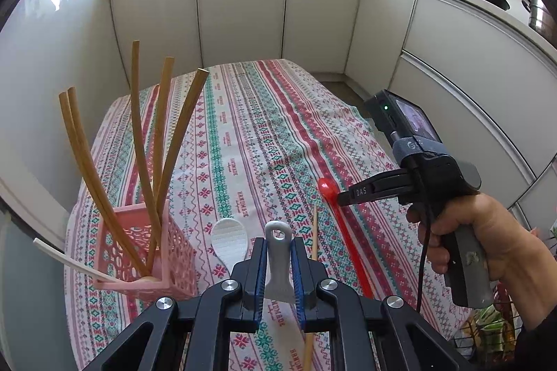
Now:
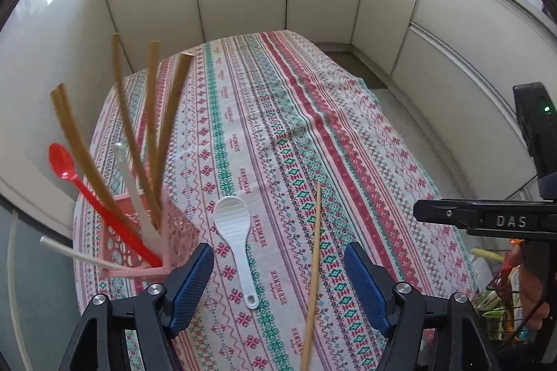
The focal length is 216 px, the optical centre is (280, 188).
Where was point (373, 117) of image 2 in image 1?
[367, 144]
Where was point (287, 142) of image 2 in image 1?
[283, 168]
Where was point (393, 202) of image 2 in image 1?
[388, 224]
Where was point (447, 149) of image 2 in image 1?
hidden
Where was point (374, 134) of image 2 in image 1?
[368, 160]
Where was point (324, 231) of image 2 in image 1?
[321, 254]
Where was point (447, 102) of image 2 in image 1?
[438, 127]
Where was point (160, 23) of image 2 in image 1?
[162, 46]
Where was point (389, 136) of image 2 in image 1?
[383, 161]
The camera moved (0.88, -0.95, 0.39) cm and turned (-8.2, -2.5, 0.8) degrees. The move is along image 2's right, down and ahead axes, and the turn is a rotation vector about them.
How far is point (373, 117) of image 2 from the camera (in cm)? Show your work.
Same point in image 1: (367, 144)
Lens distortion: too large to triangulate
Depth by eye ≈ 34.8 cm
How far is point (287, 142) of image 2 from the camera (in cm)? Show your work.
Same point in image 1: (283, 168)
Lens distortion: small
Corrected for the turn = (283, 168) rotated by (8.2, 2.5, -0.8) degrees = (292, 136)
Parallax in y = 136 - 142 = -6 px, too small to triangulate
Depth by eye ≈ 32.0 cm
